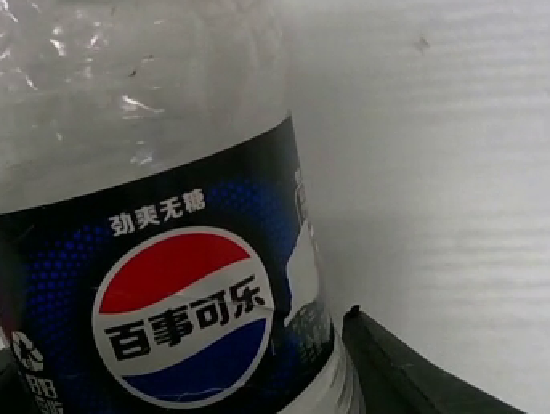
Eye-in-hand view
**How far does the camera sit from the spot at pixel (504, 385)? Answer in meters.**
0.16 m

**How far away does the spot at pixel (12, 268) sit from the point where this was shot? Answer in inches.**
3 in

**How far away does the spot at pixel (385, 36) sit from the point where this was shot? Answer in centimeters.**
13 cm

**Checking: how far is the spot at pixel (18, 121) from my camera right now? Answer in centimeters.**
9 cm

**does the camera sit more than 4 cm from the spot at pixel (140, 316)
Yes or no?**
yes

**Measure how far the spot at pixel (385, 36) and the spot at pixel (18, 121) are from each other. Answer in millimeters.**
78 mm

